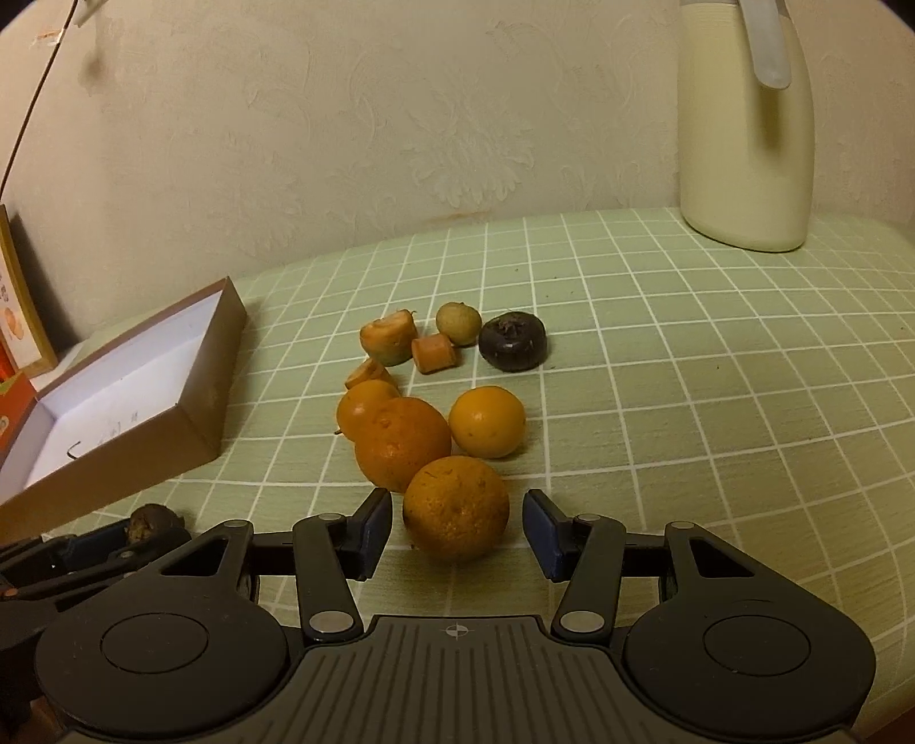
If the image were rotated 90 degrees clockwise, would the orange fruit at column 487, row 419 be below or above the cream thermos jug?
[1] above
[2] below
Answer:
[1]
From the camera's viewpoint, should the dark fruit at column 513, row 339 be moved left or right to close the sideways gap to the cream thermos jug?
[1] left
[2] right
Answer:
[2]
